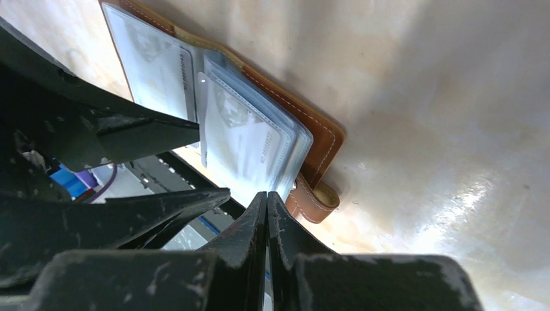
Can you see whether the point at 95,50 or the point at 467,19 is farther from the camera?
point at 95,50
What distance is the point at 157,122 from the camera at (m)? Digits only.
0.149
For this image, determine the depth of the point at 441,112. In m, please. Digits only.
0.089
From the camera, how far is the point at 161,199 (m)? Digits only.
0.124
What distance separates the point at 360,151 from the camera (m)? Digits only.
0.121
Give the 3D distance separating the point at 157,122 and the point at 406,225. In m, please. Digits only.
0.135
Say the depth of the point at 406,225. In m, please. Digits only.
0.130
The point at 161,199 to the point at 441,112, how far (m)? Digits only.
0.114
